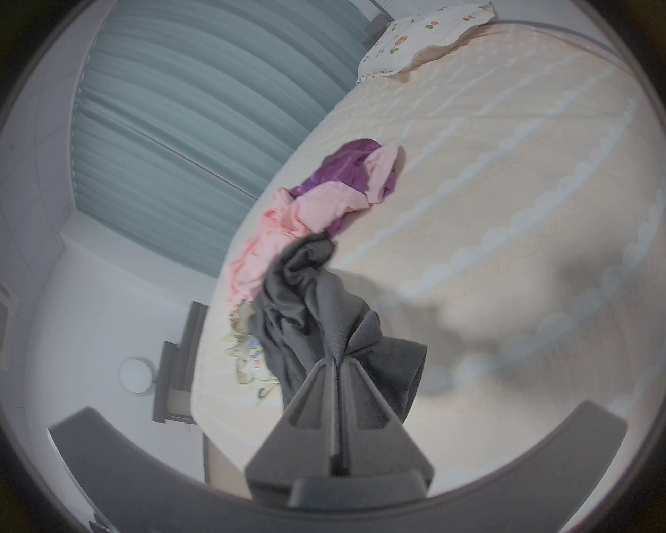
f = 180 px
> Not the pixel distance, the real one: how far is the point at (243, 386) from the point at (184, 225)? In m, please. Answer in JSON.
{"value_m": 2.212}
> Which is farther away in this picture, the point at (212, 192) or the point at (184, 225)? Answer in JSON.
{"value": "point at (184, 225)"}
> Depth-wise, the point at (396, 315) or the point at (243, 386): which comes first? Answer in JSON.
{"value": "point at (396, 315)"}
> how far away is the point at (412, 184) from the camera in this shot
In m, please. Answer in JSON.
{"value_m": 0.191}
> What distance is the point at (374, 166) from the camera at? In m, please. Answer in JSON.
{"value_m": 0.234}
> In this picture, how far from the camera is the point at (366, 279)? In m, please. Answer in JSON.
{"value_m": 0.194}
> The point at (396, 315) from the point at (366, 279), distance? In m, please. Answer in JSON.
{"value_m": 0.056}
